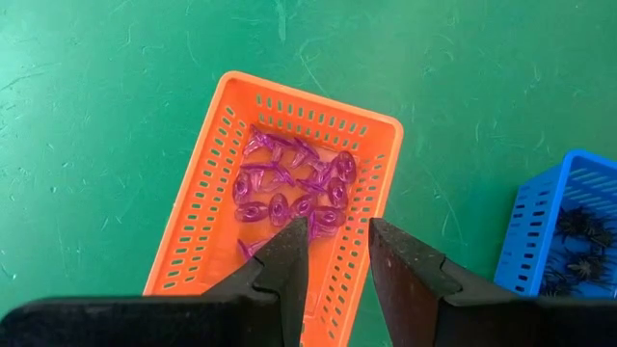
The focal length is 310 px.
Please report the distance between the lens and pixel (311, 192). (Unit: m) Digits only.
0.231
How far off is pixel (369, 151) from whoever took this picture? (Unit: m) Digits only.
0.216
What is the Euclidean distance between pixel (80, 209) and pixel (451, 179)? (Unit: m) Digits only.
0.280
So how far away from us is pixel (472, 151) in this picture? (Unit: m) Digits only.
0.244
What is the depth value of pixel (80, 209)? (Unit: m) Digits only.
0.228
